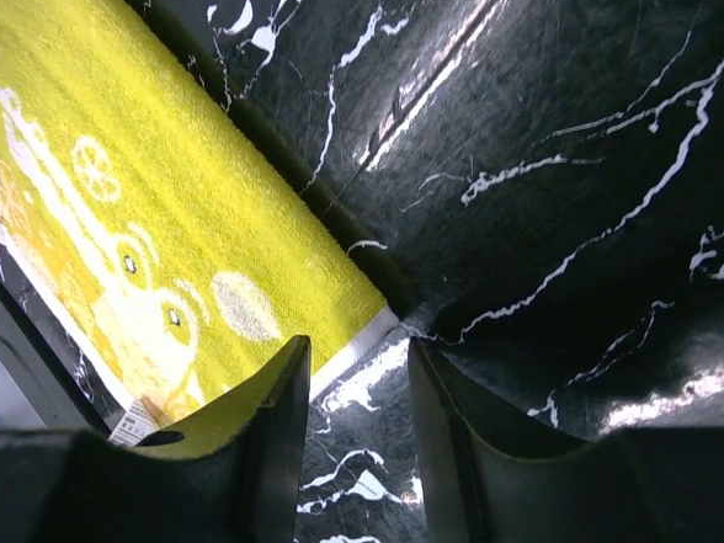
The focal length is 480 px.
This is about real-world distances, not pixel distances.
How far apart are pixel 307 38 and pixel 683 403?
13.5cm

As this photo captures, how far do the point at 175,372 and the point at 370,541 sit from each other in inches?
5.06

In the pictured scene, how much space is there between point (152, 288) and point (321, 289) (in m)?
0.11

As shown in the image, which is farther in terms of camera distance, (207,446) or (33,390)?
(33,390)

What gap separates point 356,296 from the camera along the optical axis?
153 mm

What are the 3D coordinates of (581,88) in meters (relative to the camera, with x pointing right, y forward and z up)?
(0.046, 0.101, 0.038)

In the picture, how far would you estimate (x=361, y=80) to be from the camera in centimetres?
13.1

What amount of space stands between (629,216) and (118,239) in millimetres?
217

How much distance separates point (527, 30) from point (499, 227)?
4.5cm

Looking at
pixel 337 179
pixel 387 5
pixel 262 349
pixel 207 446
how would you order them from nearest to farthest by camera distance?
pixel 207 446 → pixel 387 5 → pixel 337 179 → pixel 262 349

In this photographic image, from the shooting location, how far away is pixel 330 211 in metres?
0.16

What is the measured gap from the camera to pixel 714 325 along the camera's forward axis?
0.334ft

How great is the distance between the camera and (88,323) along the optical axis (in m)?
0.30

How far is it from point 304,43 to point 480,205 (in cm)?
6.8

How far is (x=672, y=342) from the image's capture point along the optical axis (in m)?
0.11

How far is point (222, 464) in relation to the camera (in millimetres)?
57

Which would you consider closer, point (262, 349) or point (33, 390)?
point (262, 349)

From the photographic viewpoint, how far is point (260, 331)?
0.19 meters

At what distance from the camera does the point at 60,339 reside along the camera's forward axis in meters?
0.37

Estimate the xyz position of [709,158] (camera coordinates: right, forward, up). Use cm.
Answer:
(6.7, 9.2, 2.2)

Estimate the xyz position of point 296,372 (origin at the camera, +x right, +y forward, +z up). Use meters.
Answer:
(-0.016, 0.114, -0.024)

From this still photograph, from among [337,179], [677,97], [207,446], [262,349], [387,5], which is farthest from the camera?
[262,349]

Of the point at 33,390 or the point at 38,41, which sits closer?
the point at 38,41
